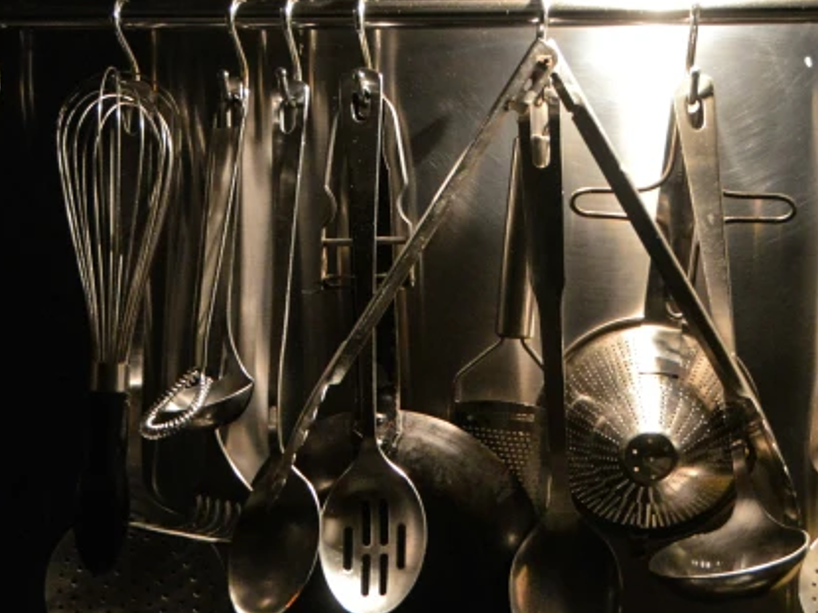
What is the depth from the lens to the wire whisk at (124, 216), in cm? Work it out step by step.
Edges: (113, 66), (113, 366)
Real size across the line of sight ≈ 19.7 cm
Size in the image = 366 - 66 = 300 px
Focal length ≈ 1220 px
Depth = focal length * real size / size in the image = 1220 * 19.7 / 300 = 80.1 cm
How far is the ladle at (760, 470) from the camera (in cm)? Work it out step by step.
Edges: (571, 74), (665, 581)
Real size across the line of sight ≈ 31.7 cm
Size in the image = sqrt((665 - 571)^2 + (581 - 74)^2) = 516 px
Depth = focal length * real size / size in the image = 1220 * 31.7 / 516 = 74.9 cm
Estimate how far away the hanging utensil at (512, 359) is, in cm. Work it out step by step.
Edges: (517, 147), (508, 468)
Real size across the line of sight ≈ 21.2 cm
Size in the image = sqrt((517 - 508)^2 + (468 - 147)^2) = 321 px
Depth = focal length * real size / size in the image = 1220 * 21.2 / 321 = 80.6 cm
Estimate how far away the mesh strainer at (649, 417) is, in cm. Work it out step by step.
Edges: (646, 320), (647, 537)
Real size across the line of sight ≈ 13.8 cm
Size in the image = sqrt((647 - 646)^2 + (537 - 320)^2) = 217 px
Depth = focal length * real size / size in the image = 1220 * 13.8 / 217 = 77.6 cm
